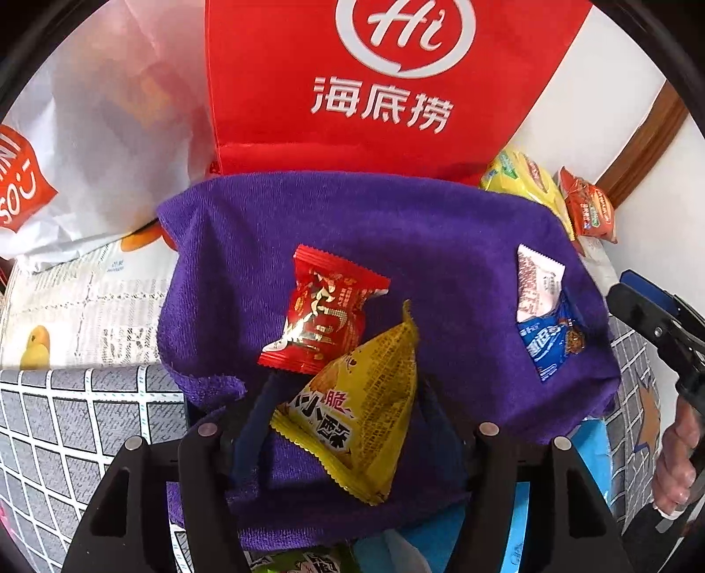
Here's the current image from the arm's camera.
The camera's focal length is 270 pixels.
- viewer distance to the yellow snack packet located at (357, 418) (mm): 98
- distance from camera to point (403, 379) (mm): 99
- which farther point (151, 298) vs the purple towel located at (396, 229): purple towel located at (396, 229)
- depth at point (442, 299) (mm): 180
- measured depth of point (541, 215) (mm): 222
